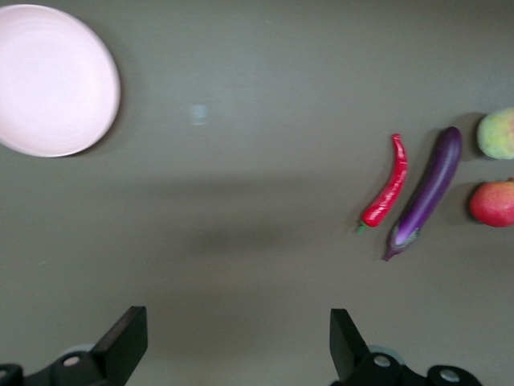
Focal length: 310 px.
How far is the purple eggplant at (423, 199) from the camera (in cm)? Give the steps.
Actual size ≈ 22.7 cm
Edge pixels: (397, 253), (458, 130)
Size in pixels = √((458 - 397)² + (253 - 130)²) = 137 px
Depth = focal length · actual size / size in pixels = 310 · 22.7 / 137 = 51.4 cm
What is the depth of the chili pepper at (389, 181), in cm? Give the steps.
Actual size ≈ 14.5 cm
Edge pixels: (372, 227), (403, 146)
Size in pixels = √((403 - 372)² + (227 - 146)²) = 87 px
Depth = focal length · actual size / size in pixels = 310 · 14.5 / 87 = 51.7 cm
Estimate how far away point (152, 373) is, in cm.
56.7
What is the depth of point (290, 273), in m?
0.554
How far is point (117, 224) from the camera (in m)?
0.505
